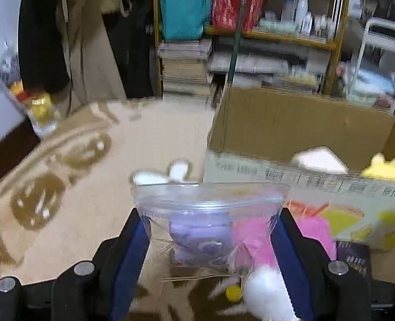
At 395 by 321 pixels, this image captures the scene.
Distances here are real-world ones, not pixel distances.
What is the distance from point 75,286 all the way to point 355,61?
41.92 inches

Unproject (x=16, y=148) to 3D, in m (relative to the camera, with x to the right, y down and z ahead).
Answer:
(-0.835, -0.039, 1.086)

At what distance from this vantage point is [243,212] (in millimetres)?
104

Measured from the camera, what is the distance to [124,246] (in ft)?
0.286

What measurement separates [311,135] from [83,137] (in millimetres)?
366

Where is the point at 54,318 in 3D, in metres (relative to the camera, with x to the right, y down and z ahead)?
(-0.036, 0.040, 0.054)

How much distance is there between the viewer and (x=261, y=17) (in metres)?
0.988

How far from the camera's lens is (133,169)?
1.258 ft

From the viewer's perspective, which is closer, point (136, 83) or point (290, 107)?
point (290, 107)

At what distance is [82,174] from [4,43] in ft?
3.027

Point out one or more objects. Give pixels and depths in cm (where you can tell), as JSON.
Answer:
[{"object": "yellow plush", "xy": [386, 166], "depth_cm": 27.4}, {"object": "cardboard box", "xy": [309, 182], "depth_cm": 22.9}, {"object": "clear plastic bag", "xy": [207, 225]}, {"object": "rug", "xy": [2, 255], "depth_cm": 28.1}]

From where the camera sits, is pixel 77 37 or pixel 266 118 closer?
pixel 266 118

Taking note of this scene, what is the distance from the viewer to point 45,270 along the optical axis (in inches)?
10.27

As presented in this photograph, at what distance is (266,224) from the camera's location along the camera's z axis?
0.108 metres

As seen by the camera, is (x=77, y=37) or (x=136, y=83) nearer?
(x=77, y=37)

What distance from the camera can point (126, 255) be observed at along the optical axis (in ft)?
0.276

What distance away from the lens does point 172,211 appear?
0.338 feet

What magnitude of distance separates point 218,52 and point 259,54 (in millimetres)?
165
